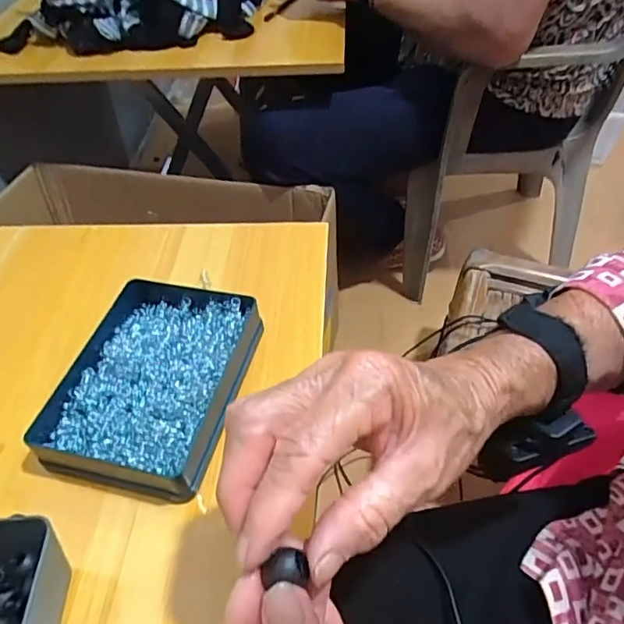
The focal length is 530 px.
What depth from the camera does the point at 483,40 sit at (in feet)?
2.17

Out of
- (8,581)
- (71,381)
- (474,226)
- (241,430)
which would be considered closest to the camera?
(241,430)

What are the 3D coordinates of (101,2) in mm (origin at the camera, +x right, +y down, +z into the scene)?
(-300, -441, 756)

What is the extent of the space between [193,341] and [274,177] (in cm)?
50.1

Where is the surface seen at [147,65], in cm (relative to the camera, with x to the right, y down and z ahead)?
(-23.3, -35.0, 75.1)

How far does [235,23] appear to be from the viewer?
80.3 centimetres

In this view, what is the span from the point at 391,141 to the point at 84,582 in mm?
766

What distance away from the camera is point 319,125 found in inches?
31.87

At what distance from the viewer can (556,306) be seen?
324mm

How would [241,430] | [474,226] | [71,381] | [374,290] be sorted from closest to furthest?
[241,430], [71,381], [374,290], [474,226]

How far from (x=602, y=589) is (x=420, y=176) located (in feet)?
2.40

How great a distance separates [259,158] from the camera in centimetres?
82.4

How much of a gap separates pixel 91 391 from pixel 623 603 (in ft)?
1.15

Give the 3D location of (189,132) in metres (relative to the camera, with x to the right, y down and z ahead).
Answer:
(-0.234, -0.343, 1.017)

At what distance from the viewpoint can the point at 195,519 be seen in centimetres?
31.1

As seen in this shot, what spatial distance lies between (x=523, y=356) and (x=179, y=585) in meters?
0.22

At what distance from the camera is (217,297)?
402mm

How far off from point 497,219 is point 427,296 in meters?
0.31

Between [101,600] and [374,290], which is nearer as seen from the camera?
[101,600]

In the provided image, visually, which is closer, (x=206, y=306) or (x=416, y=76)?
(x=206, y=306)

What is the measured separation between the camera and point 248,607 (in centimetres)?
19.0

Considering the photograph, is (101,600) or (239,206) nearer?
(101,600)

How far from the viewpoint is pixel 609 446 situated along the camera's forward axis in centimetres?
37.7
